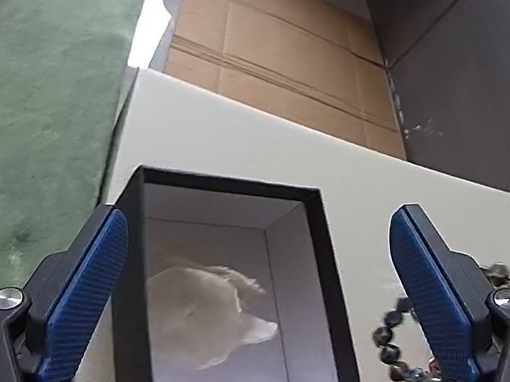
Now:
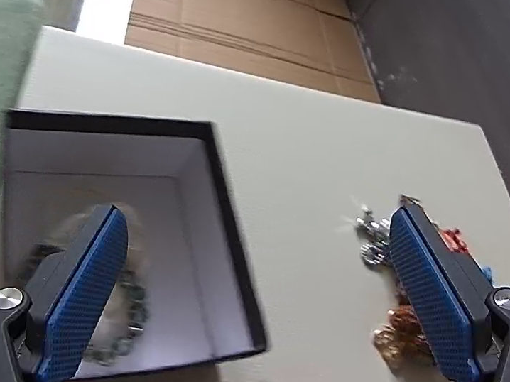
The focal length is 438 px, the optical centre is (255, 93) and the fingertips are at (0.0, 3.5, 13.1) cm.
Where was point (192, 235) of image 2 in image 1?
[276, 282]
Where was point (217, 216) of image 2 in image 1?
[316, 271]
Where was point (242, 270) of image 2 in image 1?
[338, 318]
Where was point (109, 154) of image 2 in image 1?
[216, 208]
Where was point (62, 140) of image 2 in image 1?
[181, 195]
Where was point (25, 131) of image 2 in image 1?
[151, 185]
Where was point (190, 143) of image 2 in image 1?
[289, 204]
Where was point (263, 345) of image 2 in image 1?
out of view
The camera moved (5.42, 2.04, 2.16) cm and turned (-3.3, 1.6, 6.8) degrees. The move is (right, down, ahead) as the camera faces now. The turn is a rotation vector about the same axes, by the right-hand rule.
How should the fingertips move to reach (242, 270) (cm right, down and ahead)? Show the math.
Match in image 1: (338, 318)
Lens distortion: too large to triangulate
Depth ≈ 17.8 cm
Right of the camera ≈ -0.6 cm
Down from the camera ≈ 7.6 cm
From the fingertips = (right, down, depth) - fingertips = (-0.6, 7.6, 17.8) - (0.0, 3.5, 13.1) = (-0.6, 4.1, 4.7) cm
Is that point where the fingertips would close? no
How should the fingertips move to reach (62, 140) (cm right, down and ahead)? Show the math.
Match in image 1: (181, 195)
Lens distortion: too large to triangulate
Depth ≈ 19.3 cm
Right of the camera ≈ -9.2 cm
Down from the camera ≈ 2.3 cm
From the fingertips = (right, down, depth) - fingertips = (-9.2, 2.3, 19.3) - (0.0, 3.5, 13.1) = (-9.2, -1.2, 6.2) cm
Is that point where the fingertips would close? no
